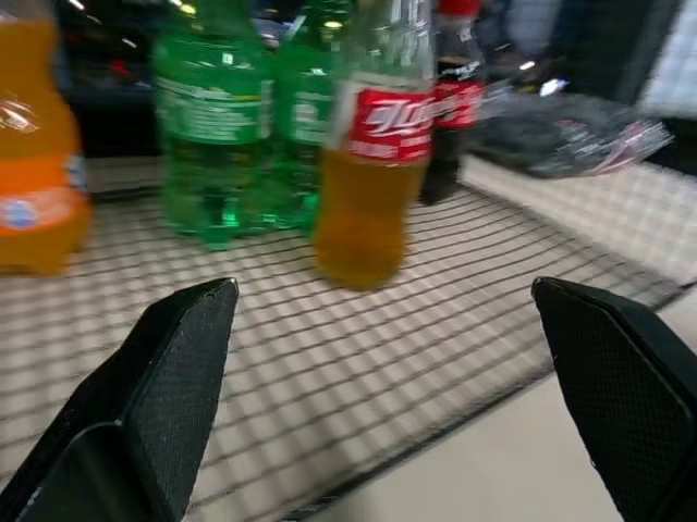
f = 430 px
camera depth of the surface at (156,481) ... 6cm
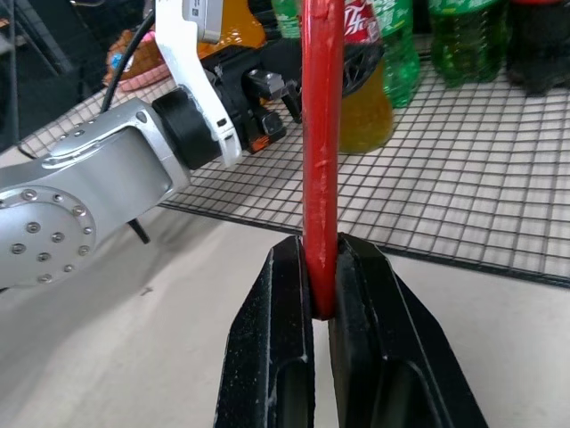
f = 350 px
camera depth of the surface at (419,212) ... 21cm
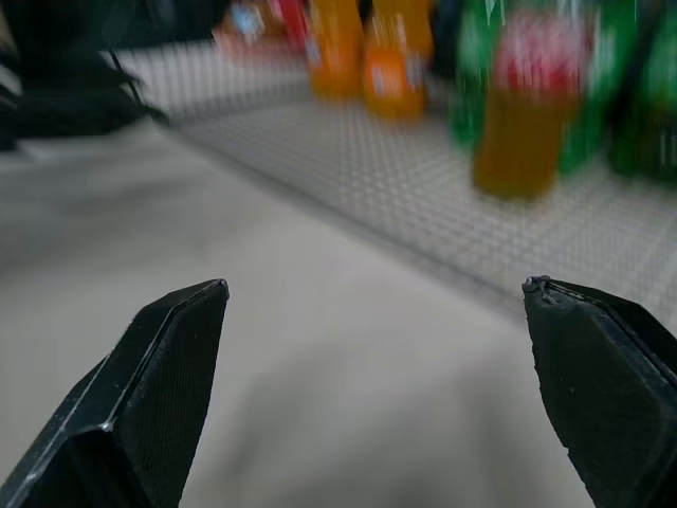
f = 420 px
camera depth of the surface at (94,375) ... 6cm
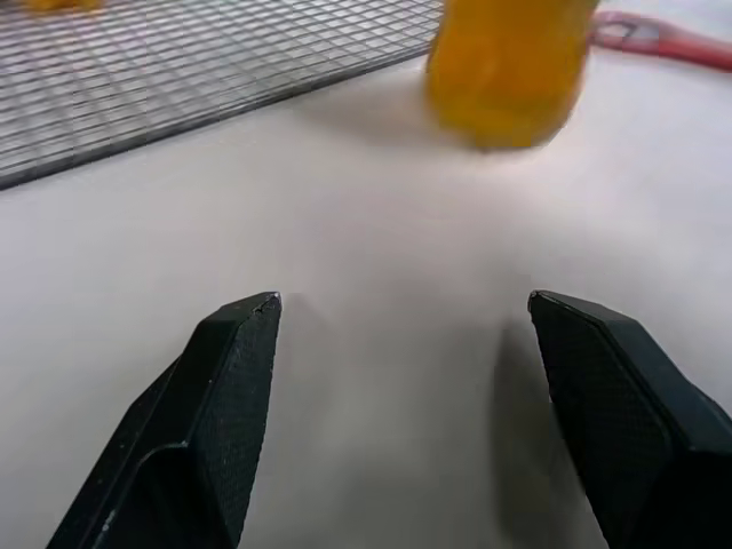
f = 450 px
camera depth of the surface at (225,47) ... 21cm
